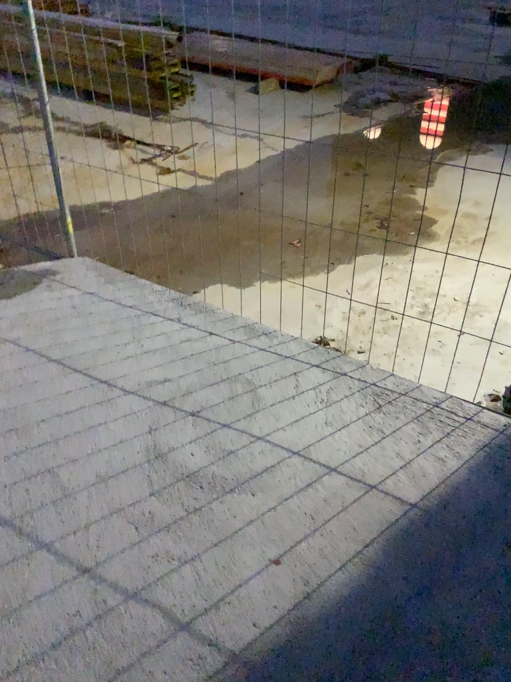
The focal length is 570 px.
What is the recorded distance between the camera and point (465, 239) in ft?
11.9

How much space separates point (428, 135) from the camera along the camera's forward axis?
5.70 ft

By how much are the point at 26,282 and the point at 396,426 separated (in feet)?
6.74

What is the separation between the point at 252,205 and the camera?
4195 millimetres

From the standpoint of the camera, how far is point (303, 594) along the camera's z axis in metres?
1.44

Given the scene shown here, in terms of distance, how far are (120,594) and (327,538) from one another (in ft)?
1.88

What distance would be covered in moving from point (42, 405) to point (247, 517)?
930 mm

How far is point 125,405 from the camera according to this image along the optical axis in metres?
2.07

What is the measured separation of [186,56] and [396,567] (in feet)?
6.03

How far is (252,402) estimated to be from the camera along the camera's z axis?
2.05m

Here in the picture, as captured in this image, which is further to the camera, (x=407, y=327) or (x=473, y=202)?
(x=473, y=202)

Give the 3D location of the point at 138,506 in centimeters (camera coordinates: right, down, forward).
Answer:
(-35, 52, 170)

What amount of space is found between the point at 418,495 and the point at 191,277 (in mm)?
2046

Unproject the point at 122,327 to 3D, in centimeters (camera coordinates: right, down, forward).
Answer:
(-59, -3, 251)

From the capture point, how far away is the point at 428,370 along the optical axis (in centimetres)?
259

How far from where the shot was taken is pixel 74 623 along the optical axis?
1.42m

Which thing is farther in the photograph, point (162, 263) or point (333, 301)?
point (162, 263)

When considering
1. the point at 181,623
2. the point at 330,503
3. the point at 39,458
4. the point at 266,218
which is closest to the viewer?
the point at 181,623

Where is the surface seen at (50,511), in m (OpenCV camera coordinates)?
(-0.61, 0.53, 1.69)

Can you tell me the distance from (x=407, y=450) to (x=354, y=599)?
0.56 metres

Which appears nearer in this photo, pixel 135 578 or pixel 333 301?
pixel 135 578

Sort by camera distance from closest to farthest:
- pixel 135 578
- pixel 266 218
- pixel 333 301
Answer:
pixel 135 578
pixel 333 301
pixel 266 218

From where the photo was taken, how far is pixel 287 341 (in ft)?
7.70
